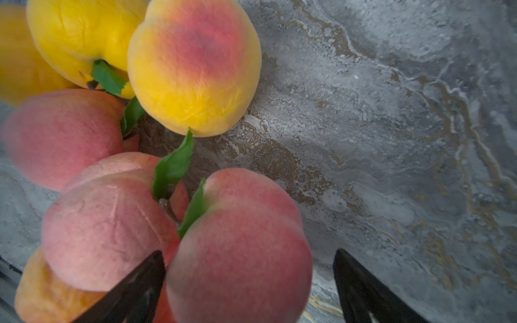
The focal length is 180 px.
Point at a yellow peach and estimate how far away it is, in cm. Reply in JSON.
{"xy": [194, 56], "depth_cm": 8.2}
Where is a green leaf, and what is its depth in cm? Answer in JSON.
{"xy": [112, 82], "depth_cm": 11.5}
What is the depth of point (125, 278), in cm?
7.4
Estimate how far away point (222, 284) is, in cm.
6.7
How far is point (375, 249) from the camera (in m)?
0.121
